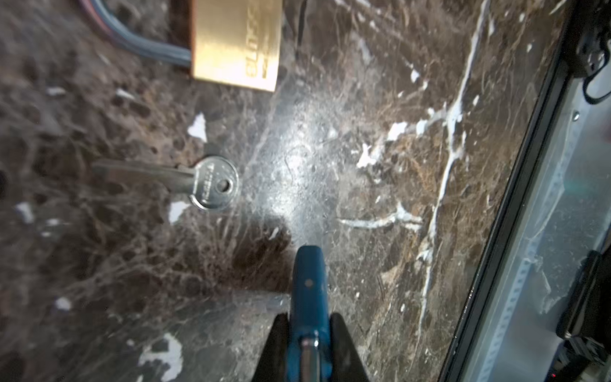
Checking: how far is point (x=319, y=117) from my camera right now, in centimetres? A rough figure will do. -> 11 centimetres
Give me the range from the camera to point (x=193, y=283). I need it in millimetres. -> 98 millimetres
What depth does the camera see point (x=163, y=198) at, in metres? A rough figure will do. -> 0.09 metres
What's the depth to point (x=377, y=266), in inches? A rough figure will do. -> 6 inches
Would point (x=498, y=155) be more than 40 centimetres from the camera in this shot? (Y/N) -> N
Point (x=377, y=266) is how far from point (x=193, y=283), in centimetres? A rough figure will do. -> 10 centimetres
